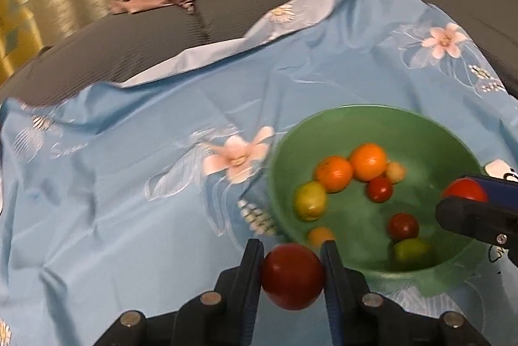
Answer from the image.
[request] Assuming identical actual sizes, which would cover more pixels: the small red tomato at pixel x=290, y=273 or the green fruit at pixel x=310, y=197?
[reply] the small red tomato
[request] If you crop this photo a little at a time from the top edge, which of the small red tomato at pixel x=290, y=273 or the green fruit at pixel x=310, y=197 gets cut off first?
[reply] the green fruit
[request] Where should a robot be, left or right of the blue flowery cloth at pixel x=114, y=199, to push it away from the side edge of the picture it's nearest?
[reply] left
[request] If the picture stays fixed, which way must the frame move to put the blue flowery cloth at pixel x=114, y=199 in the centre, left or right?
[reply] left
